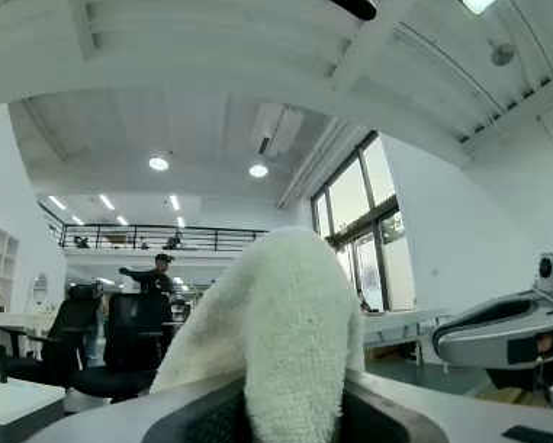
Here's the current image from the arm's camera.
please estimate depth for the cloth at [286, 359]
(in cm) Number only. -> 7.0
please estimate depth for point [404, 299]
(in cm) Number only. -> 366.9
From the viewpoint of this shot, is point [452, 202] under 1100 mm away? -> no
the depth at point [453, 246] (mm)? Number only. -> 2515
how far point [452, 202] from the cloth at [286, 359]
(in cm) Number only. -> 356.9
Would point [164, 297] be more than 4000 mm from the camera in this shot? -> no
